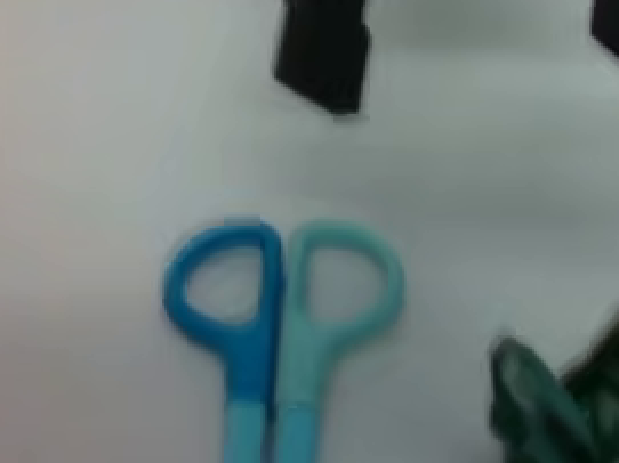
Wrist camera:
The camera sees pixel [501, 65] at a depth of 38.5 cm.
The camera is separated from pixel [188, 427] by 28.9 cm.
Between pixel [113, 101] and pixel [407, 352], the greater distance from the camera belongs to pixel [113, 101].
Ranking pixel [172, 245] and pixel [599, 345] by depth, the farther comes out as pixel [172, 245].
